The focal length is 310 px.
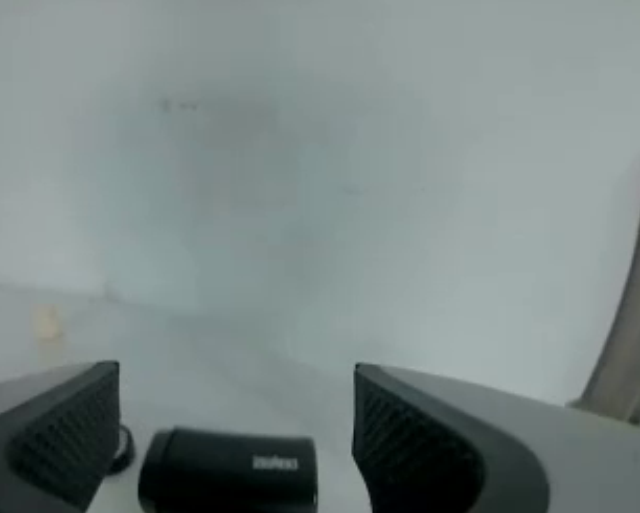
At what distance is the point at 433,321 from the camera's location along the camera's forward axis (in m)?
0.563

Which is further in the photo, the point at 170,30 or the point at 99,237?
the point at 99,237

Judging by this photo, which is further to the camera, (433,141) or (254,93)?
(433,141)

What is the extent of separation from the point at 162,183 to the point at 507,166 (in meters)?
0.554

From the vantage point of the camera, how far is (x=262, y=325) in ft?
1.718

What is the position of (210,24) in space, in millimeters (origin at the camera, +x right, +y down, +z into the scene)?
(-140, -330, 357)

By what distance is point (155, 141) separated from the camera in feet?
1.320

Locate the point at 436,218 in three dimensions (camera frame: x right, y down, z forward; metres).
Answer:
(0.184, -0.056, 0.505)

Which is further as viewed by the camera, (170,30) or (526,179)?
(526,179)

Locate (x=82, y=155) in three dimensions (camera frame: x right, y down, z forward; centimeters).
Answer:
(-37.0, -15.5, 38.9)

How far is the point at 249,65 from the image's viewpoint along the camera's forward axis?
38.8cm

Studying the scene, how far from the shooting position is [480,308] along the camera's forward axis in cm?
57.0

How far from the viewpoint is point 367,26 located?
39.4cm

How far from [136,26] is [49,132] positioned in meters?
0.232

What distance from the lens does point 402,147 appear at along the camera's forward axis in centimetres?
46.2

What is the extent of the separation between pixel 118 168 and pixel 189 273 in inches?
8.05

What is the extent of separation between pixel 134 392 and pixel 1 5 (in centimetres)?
68.6

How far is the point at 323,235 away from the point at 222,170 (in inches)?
7.06

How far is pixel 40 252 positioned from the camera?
43.1 centimetres

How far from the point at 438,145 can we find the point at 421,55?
0.135 meters

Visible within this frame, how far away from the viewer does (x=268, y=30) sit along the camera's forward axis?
37.4cm
